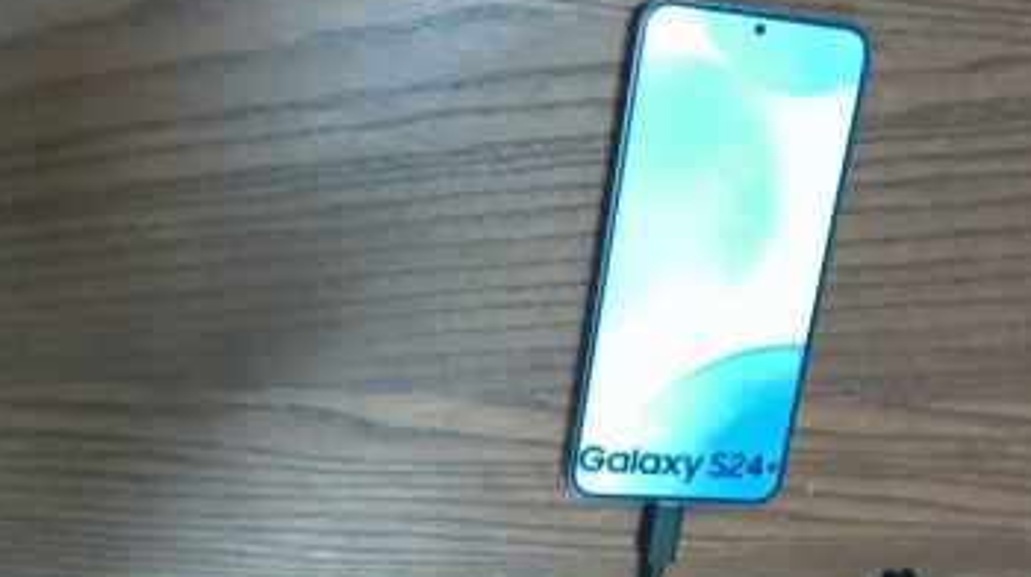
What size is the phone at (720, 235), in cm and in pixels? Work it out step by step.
Actual size ≈ 15.6 cm
Opposite edges: (679, 498), (756, 12)
Size in pixels = √((756 − 679)² + (498 − 12)²) = 492 px
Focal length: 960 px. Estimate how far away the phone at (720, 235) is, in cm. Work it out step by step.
Distance from the camera = focal length × actual size ÷ size in pixels = 960 × 15.6 ÷ 492 = 30.4 cm
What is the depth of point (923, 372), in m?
0.33
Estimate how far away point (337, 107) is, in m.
0.28
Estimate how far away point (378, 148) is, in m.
0.28
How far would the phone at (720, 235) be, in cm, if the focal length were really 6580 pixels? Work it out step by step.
Distance from the camera = focal length × actual size ÷ size in pixels = 6580 × 15.6 ÷ 492 = 208.6 cm
